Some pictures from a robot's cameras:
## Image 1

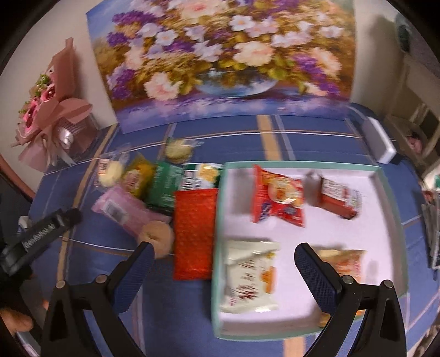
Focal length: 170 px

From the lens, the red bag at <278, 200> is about 7.1 inches away.
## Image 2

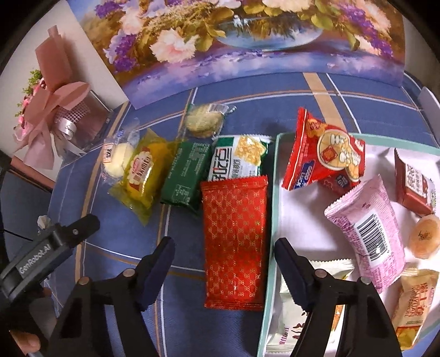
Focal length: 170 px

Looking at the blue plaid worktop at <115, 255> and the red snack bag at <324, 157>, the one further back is the blue plaid worktop.
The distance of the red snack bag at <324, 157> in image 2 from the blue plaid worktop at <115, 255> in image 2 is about 10.7 inches.
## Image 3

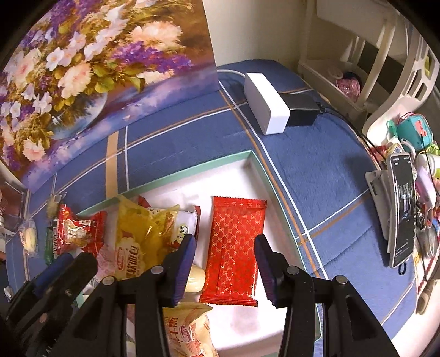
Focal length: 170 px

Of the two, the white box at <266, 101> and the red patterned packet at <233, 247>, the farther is the white box.
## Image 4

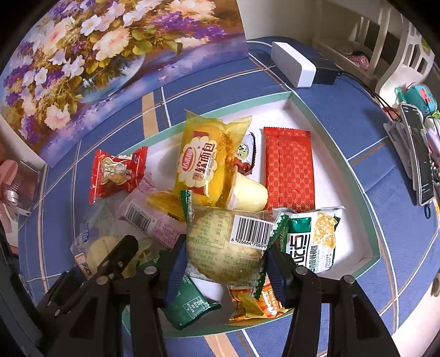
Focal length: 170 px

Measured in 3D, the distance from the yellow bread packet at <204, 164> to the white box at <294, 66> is 9.2 inches.
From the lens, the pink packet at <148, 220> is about 5.8 inches away.
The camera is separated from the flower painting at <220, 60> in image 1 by 10.0 inches.
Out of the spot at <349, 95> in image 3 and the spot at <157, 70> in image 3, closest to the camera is the spot at <157, 70> in image 3.
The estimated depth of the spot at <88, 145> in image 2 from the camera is 13.5 inches.
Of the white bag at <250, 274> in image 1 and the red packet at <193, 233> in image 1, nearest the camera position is the white bag.
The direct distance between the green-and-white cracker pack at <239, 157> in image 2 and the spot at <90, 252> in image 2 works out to 11.7 inches.
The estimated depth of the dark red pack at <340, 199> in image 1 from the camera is 7.6 inches.
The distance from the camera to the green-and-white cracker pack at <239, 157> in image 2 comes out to 6.1 inches.
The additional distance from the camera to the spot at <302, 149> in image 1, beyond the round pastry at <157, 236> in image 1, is 3.5 inches.
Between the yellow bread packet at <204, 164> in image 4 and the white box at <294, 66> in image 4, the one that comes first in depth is the yellow bread packet.
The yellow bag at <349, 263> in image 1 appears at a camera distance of 5.5 inches.
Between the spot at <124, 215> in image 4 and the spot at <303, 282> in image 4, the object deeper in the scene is the spot at <124, 215> in image 4.
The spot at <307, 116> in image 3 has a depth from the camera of 8.4 inches.
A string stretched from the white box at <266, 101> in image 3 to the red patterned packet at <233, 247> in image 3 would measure 7.3 inches.
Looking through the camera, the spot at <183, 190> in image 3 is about 8.2 inches away.
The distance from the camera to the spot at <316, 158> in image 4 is 7.0 inches.
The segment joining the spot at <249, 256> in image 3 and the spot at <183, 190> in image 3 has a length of 4.4 inches.
